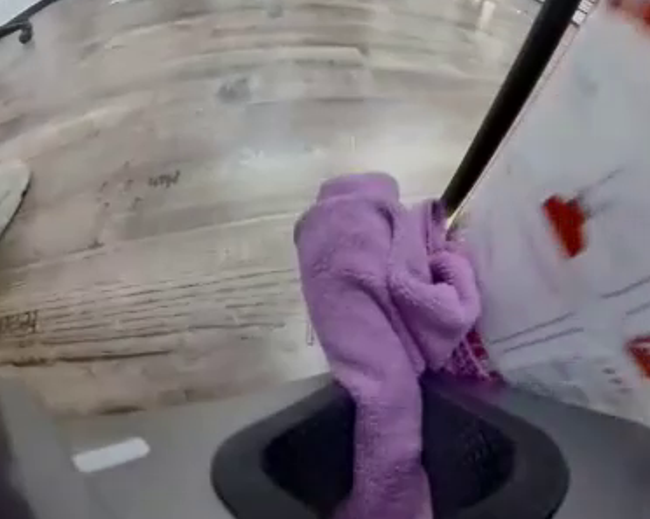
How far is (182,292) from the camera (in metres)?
0.20

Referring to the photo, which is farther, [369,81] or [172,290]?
[369,81]

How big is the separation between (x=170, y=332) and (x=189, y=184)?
14.0 centimetres

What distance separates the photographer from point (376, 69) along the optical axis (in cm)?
34.9

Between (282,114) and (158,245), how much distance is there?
19.6 centimetres

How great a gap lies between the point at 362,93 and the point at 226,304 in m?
0.30

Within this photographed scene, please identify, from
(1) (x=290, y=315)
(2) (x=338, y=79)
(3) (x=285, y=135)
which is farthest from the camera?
(2) (x=338, y=79)

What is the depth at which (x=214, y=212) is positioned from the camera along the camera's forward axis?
235mm

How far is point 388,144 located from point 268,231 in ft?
0.52

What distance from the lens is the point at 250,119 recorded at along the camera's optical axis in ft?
0.96

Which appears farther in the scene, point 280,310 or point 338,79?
point 338,79

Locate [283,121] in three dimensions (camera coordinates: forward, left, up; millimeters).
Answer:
(289, 52, 157)

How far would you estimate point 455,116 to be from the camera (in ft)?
0.94

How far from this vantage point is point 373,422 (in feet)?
0.29

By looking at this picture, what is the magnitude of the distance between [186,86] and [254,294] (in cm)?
34.7

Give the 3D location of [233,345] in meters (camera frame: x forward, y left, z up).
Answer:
(0.184, 0.065, -0.059)

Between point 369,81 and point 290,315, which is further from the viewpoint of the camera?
point 369,81

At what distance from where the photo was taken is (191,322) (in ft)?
0.63

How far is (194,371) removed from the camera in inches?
6.99

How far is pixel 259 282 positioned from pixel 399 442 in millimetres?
147

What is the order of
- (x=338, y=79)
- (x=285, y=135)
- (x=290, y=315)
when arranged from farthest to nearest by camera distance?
(x=338, y=79)
(x=285, y=135)
(x=290, y=315)

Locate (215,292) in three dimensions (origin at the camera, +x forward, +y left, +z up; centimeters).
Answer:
(20.2, 8.3, -2.5)

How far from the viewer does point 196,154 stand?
0.27 meters
